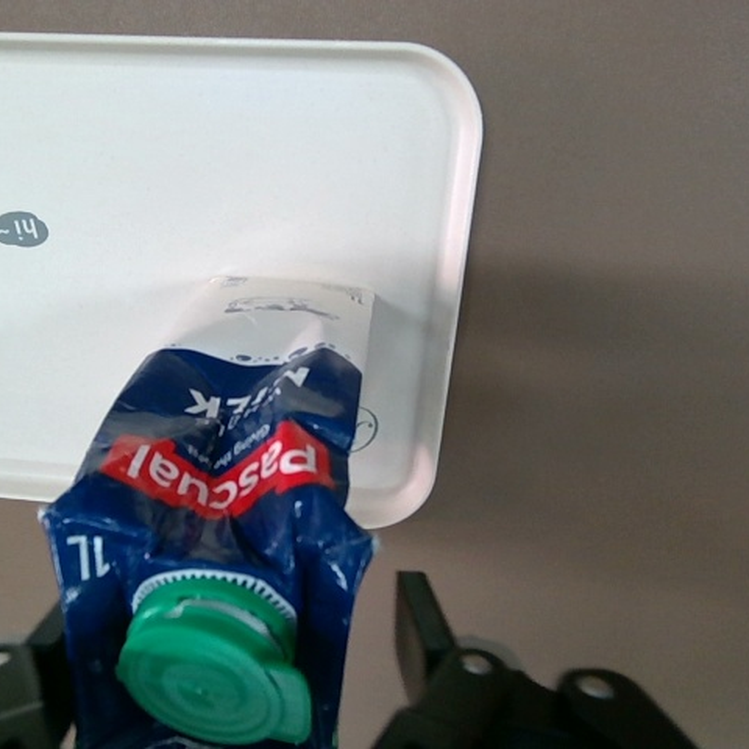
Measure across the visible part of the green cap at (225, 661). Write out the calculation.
Physical size ≈ 3.0 cm
Edges: (119, 661), (291, 661)
Size in the image = 291 - 119 = 172 px
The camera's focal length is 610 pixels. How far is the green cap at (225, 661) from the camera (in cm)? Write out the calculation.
Depth = focal length * physical size / size in the image = 610 * 3.0 / 172 = 10.6 cm
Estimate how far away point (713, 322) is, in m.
0.266
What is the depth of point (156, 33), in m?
0.246
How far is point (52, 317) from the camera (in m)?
0.297
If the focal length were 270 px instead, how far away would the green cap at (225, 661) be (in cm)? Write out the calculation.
Depth = focal length * physical size / size in the image = 270 * 3.0 / 172 = 4.7 cm
